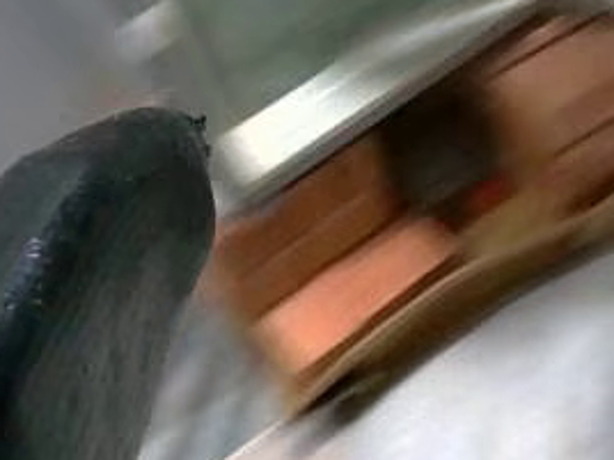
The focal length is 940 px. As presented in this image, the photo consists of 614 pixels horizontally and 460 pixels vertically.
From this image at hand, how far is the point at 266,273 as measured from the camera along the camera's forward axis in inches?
38.83

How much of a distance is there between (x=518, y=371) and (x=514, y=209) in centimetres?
22.0

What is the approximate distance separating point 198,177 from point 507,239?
999mm

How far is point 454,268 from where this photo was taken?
1.02m

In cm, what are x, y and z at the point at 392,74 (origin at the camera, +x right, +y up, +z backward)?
(8.9, 16.2, -96.0)

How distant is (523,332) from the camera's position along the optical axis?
0.99m

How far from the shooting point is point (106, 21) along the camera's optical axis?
2.445 ft

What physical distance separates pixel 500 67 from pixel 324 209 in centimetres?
24.8

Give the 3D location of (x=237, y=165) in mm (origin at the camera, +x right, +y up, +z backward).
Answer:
(-64, 62, -896)

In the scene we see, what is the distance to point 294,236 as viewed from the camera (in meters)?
0.98

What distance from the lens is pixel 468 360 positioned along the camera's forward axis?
3.237ft

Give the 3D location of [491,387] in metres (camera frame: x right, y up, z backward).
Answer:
(0.189, -0.160, -0.959)

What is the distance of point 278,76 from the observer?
96.9 centimetres

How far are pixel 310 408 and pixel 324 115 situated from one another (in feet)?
0.99

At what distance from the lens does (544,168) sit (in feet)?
3.25

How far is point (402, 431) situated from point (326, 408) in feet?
0.28

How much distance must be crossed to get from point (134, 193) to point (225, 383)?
1.00 m

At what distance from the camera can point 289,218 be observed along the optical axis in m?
0.97
